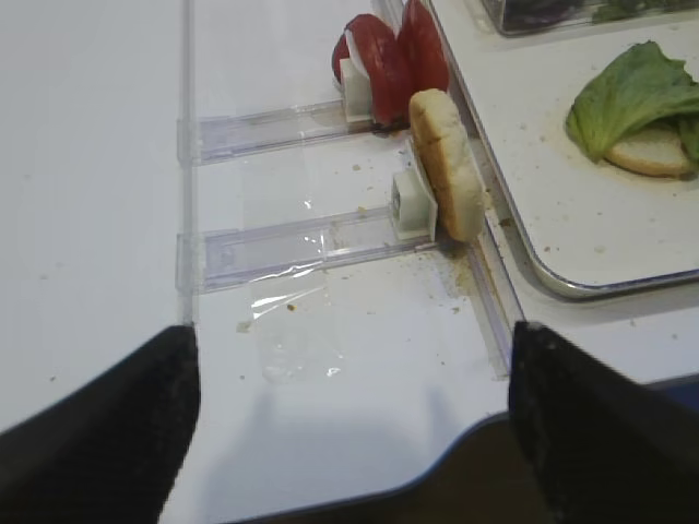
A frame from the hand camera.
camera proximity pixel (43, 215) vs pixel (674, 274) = Pixel (674, 274)
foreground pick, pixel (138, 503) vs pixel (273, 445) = Pixel (138, 503)
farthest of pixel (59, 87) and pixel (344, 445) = Pixel (59, 87)
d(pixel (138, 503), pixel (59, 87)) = 41.8 cm
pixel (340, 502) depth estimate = 25.0 cm
